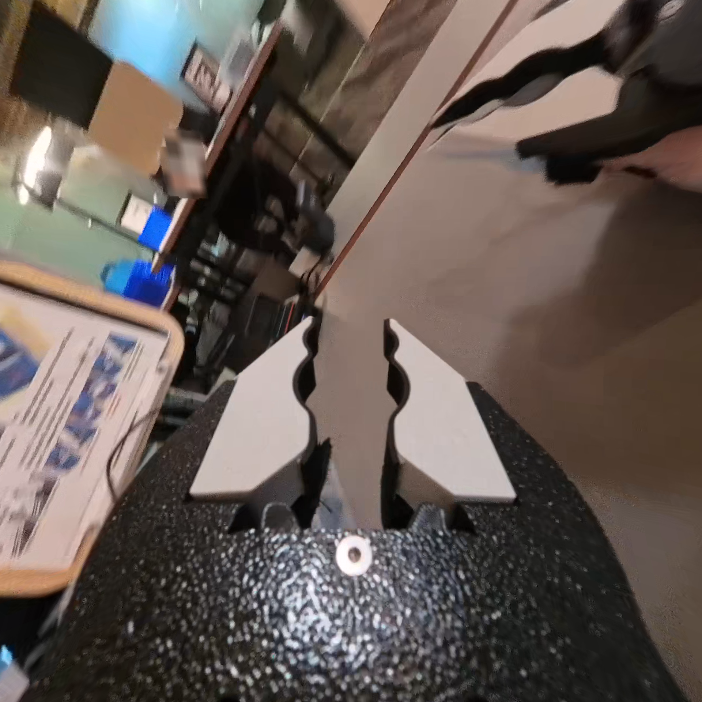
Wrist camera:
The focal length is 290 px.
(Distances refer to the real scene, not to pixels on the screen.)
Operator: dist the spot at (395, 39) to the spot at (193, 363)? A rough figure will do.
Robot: Looks like 3.29 m.
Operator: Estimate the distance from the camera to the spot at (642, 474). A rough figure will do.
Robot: It's roughly 0.16 m from the lens.
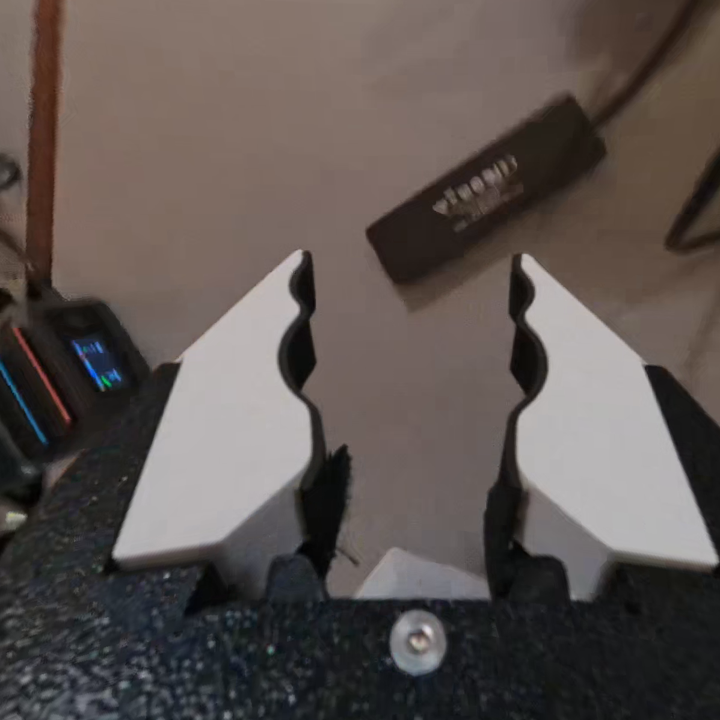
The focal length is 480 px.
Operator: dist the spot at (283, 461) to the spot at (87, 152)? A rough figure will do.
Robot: Looks like 0.29 m.
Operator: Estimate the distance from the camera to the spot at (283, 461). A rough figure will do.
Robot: It's roughly 0.08 m from the lens.
